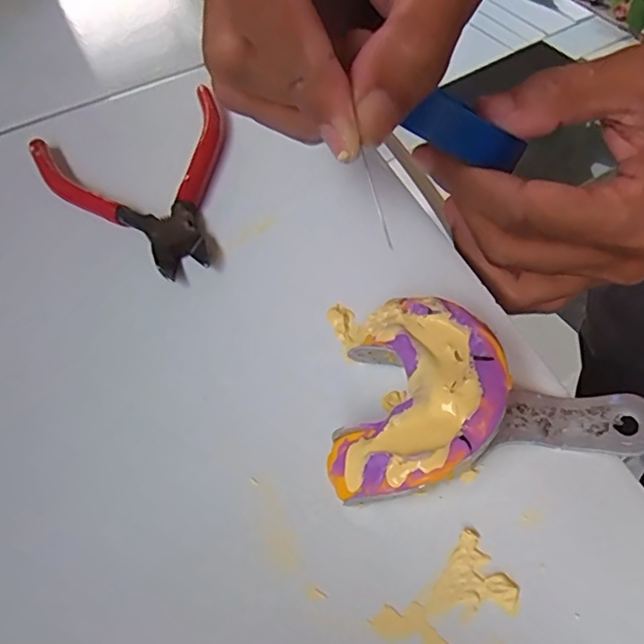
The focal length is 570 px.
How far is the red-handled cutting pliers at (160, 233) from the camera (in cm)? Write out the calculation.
Opposite edges: (28, 145), (225, 145)
Real size parallel to the image plane ≈ 8.9 cm
Size in pixels = 225 - 28 = 197 px
Distance = focal length · real size / size in pixels = 570 · 8.9 / 197 = 25.8 cm
